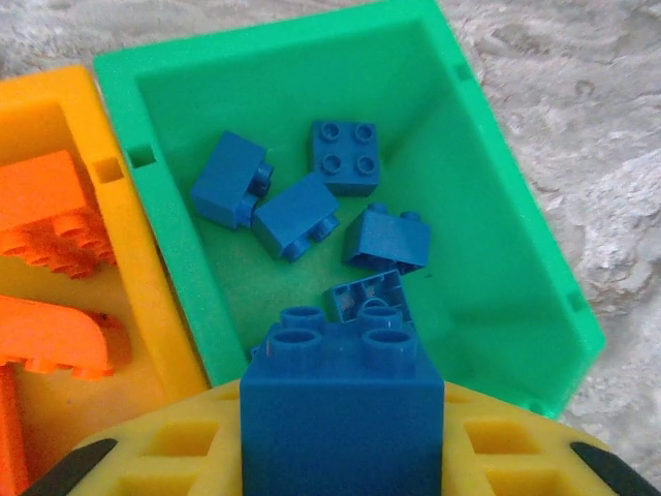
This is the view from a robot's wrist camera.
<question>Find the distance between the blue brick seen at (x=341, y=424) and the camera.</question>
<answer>around 2.4 in</answer>
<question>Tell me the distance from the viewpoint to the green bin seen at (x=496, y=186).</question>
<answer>around 5.6 in</answer>
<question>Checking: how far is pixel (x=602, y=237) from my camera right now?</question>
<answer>around 9.3 in</answer>
